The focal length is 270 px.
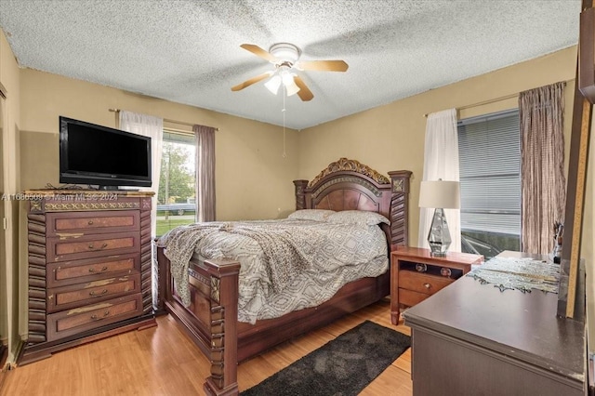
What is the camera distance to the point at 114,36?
217cm

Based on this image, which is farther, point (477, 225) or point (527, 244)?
point (477, 225)

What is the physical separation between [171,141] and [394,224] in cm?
311

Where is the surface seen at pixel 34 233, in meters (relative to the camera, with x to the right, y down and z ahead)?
(-2.14, 0.29, 2.22)

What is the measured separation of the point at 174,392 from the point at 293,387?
0.79m

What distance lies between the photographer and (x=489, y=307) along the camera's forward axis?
920 millimetres

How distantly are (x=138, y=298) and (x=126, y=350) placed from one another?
0.51 metres

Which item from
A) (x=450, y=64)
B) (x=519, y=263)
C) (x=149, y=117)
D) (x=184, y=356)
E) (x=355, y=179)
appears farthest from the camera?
(x=355, y=179)

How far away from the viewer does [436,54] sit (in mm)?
2436

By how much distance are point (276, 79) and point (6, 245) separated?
2575 millimetres

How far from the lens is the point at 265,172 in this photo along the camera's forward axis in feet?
15.0

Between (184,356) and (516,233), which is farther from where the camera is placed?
(516,233)

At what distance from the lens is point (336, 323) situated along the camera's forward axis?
279 cm

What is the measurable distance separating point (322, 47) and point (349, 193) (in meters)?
2.13

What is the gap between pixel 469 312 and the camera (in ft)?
2.83

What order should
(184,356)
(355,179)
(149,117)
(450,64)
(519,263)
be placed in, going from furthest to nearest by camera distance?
(355,179) > (149,117) > (450,64) > (184,356) > (519,263)

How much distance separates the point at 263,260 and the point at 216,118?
107 inches

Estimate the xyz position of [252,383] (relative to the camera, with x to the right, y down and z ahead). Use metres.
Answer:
(-0.31, 1.28, 1.88)

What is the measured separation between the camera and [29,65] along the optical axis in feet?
8.61

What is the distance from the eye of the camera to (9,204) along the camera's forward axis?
225 cm

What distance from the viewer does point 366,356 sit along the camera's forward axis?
86.3 inches

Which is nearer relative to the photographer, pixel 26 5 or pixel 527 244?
pixel 26 5

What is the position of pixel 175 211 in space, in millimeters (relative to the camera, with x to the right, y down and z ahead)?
(-1659, 183, 3701)
